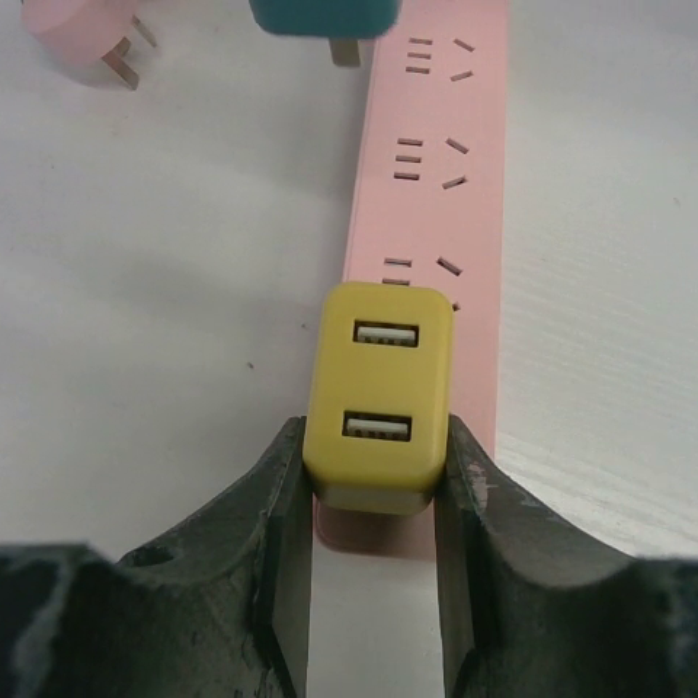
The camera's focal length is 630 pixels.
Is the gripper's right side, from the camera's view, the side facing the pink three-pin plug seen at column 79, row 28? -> no
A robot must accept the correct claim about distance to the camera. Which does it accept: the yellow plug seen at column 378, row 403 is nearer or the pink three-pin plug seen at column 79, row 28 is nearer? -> the yellow plug is nearer
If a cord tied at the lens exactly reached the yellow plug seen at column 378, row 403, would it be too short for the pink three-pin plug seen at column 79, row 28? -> yes
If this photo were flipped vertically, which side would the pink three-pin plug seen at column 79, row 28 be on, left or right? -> left
